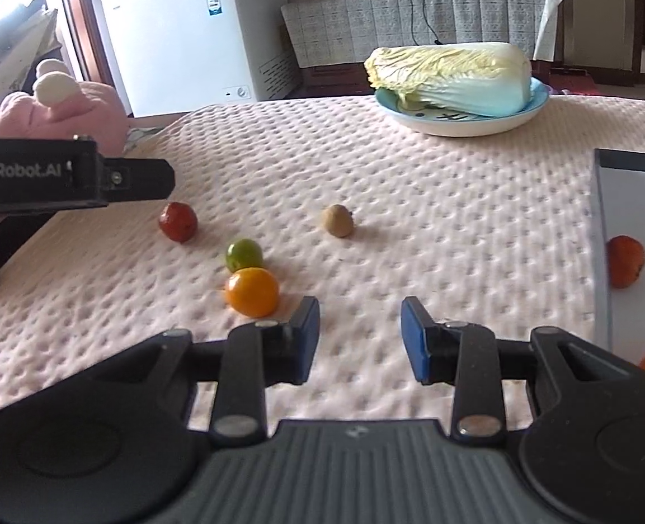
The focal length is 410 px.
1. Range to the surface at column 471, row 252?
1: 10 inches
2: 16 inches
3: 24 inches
1
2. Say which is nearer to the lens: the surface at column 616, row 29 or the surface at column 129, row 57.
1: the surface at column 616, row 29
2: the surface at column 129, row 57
1
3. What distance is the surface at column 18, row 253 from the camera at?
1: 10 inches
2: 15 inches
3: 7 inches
2
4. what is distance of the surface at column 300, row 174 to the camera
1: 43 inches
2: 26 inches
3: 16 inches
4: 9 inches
3
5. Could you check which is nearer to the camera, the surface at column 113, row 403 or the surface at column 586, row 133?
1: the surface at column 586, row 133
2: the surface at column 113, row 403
2
